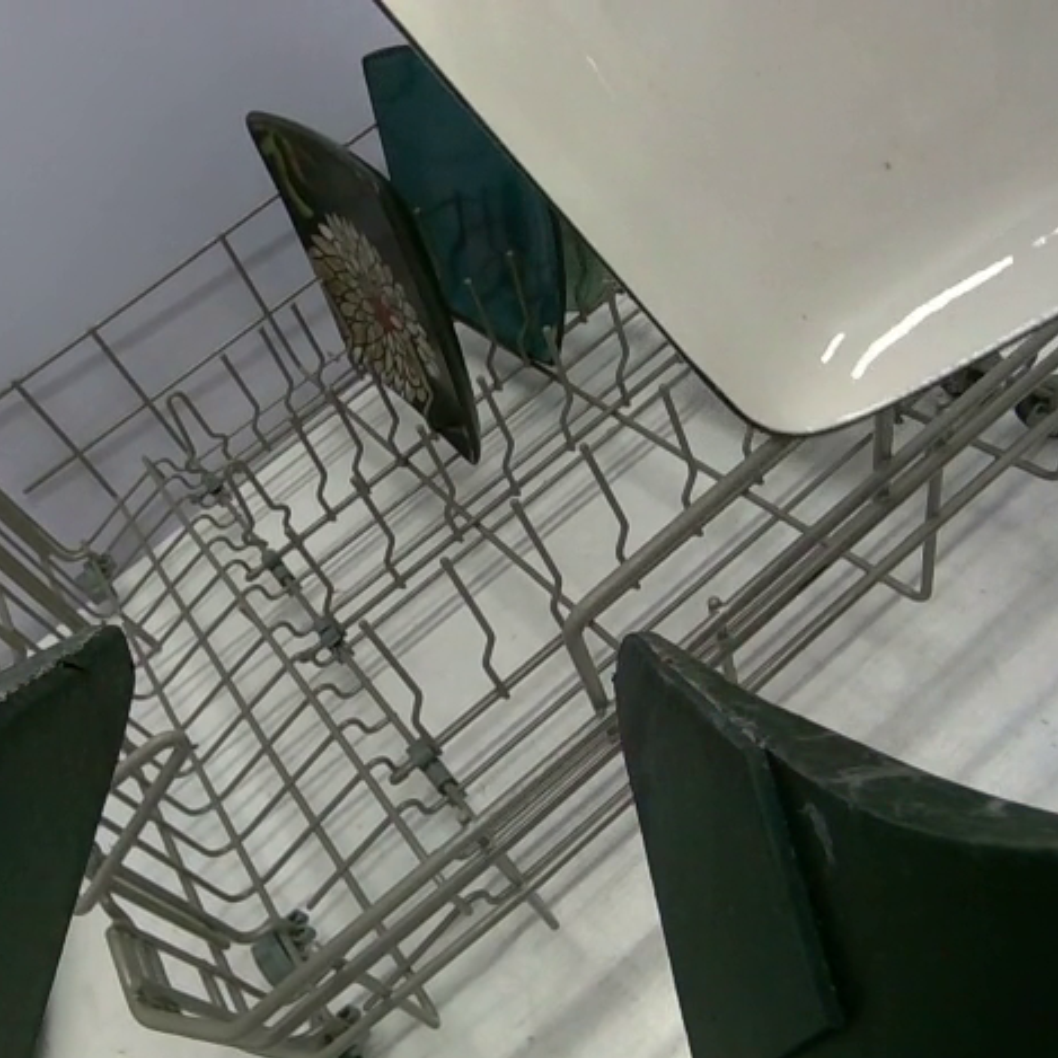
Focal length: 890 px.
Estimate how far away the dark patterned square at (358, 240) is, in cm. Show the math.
True size: about 19.5 cm
Edge pixels: (309, 127), (447, 441)
Apparent size = sqrt((447 - 309)^2 + (441 - 127)^2) = 343 px
Distance = focal length * true size / apparent size = 890 * 19.5 / 343 = 50.6 cm
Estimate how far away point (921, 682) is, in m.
0.402
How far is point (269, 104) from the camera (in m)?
0.583
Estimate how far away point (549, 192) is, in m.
0.234
